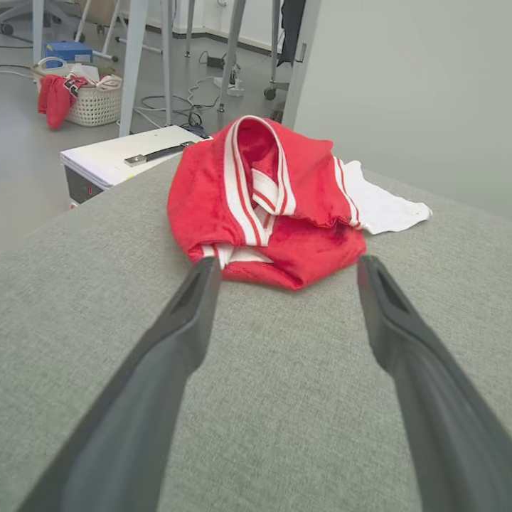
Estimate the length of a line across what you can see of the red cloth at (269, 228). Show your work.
Physical span: about 14.4 cm
Edges: (226, 127), (295, 289)
Span in pixels = sqrt((295 - 226)^2 + (289 - 127)^2) = 176 px
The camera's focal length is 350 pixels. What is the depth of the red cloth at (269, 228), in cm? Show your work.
Distance = focal length * physical span / span in pixels = 350 * 14.4 / 176 = 28.6 cm
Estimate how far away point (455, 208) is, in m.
0.419
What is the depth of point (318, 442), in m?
0.183
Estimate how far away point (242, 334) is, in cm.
22.4
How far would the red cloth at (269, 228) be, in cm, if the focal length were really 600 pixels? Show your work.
Distance = focal length * physical span / span in pixels = 600 * 14.4 / 176 = 49.1 cm
